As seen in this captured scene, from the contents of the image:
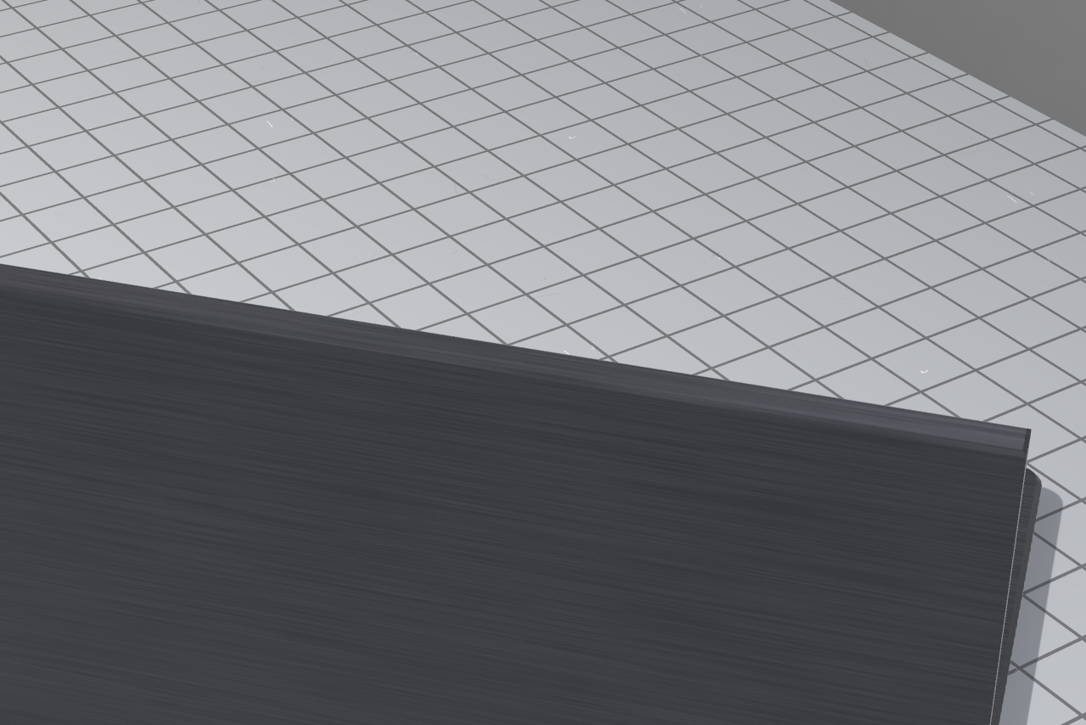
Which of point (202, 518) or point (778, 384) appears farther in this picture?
point (778, 384)

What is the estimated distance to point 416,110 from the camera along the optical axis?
1.112 metres

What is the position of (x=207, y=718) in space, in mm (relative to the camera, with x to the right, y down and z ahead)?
(-93, 99, 687)

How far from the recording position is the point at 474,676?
2.080 feet

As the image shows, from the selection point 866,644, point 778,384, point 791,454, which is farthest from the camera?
point 778,384

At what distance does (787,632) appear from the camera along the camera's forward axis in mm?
583

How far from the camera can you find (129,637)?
665 mm

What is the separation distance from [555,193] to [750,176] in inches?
3.40

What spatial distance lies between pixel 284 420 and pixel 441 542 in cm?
5.1

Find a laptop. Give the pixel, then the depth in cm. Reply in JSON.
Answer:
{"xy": [474, 531], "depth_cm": 58.6}

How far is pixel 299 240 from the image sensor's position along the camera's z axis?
39.71 inches

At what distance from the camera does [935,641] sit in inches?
22.46

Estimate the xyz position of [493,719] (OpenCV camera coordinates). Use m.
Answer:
(-0.013, 0.094, 0.648)

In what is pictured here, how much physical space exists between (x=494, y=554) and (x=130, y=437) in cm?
9.2

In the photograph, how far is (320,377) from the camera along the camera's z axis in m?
0.557

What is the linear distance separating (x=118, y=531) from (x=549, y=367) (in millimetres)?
148

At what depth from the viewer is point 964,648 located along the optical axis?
570 mm

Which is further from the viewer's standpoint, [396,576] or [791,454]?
[396,576]
